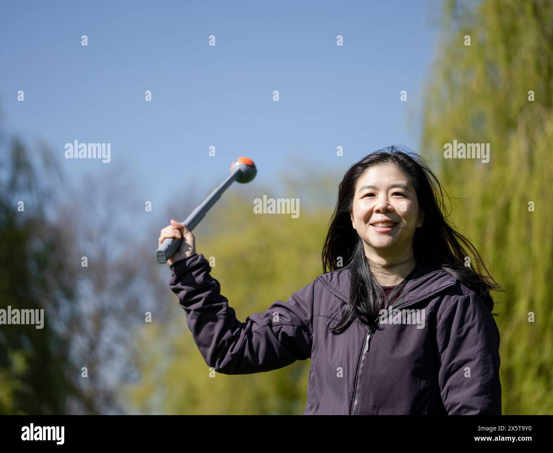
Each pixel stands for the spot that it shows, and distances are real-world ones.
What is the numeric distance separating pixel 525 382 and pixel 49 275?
5.52 meters

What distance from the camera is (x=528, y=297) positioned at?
5.18 meters

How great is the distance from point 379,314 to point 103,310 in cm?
1336

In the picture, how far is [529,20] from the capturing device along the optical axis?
5.60m

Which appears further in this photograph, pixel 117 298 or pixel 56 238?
pixel 117 298

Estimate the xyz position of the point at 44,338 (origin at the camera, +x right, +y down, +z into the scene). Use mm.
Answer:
(-2742, 1330, 7594)

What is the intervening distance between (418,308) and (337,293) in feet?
0.86

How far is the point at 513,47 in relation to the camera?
568 centimetres

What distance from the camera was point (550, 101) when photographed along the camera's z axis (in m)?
5.47

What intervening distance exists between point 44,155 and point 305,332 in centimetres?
734

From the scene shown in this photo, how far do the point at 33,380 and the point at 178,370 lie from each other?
12.4 ft

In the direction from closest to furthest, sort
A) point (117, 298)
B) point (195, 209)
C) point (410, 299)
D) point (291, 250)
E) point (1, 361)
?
point (410, 299) → point (195, 209) → point (1, 361) → point (291, 250) → point (117, 298)

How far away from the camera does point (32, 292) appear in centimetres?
756

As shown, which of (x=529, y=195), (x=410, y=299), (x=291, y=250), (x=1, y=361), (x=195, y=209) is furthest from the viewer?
(x=291, y=250)

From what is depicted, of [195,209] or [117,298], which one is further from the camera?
[117,298]

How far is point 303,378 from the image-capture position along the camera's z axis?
9914mm

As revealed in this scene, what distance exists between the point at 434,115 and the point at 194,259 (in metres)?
4.70

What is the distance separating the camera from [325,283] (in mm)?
2006

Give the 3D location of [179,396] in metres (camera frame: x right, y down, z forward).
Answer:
(-1.63, 2.84, 10.74)

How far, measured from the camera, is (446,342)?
68.8 inches

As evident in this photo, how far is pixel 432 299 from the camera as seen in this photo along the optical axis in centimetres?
180

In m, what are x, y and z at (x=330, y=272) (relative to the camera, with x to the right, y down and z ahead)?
(0.18, 0.15, 2.08)

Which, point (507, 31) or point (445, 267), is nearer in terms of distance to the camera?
point (445, 267)
